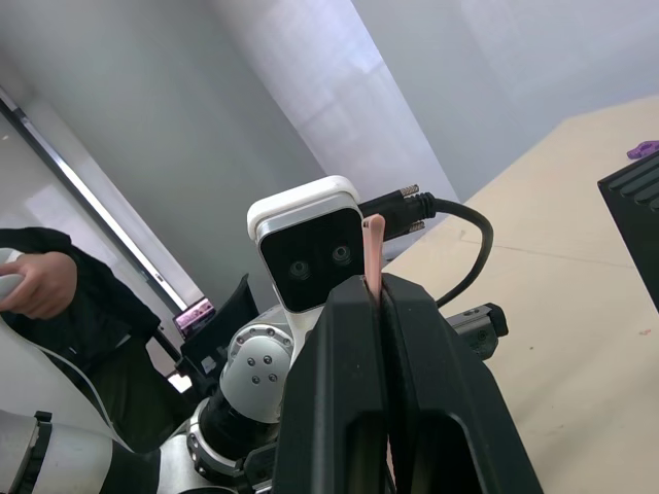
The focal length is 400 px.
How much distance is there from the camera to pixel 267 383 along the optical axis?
254mm

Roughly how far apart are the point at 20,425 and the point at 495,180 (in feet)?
2.48

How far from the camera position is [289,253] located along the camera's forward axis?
164 mm

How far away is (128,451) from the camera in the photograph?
293 millimetres

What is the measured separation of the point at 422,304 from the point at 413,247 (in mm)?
677

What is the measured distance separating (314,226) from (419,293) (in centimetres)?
8.6

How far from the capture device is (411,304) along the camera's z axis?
0.247ft

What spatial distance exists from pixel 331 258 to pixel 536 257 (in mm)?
377

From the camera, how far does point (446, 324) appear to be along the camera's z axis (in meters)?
0.07

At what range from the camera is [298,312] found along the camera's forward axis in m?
0.17

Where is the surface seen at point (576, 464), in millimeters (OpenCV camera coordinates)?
(155, 139, 250)

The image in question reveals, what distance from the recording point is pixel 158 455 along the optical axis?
300 millimetres

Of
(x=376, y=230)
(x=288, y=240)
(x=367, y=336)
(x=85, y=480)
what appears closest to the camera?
(x=367, y=336)

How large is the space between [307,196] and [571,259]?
0.37 metres

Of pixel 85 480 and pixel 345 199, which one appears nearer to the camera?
pixel 345 199

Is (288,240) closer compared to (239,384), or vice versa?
(288,240)

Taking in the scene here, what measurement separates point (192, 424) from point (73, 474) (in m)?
0.07

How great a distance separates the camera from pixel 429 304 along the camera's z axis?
76mm

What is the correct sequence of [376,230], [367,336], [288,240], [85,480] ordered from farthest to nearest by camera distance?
1. [85,480]
2. [288,240]
3. [376,230]
4. [367,336]

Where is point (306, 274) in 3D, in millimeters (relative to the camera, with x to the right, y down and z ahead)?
(-10, 13, 168)

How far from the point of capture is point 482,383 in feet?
0.21

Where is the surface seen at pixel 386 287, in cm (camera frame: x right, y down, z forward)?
(1.2, 0.9, 8.5)
